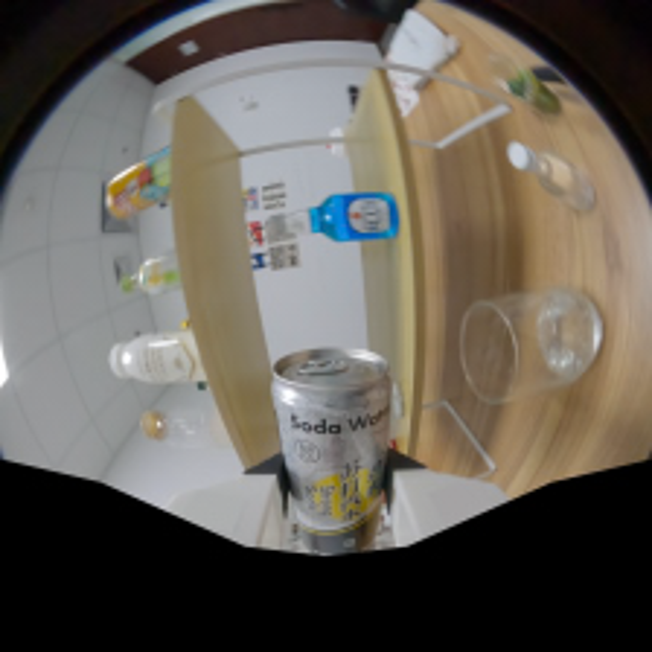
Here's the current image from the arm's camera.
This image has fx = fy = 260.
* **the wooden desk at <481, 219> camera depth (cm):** 27
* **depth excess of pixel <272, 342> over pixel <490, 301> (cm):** 203
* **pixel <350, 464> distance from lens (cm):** 9
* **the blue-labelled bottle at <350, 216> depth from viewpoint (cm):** 17
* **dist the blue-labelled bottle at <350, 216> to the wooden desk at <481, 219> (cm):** 22
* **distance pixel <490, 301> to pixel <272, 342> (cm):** 211
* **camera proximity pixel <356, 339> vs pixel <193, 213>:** pixel <193, 213>
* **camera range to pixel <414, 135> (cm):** 37
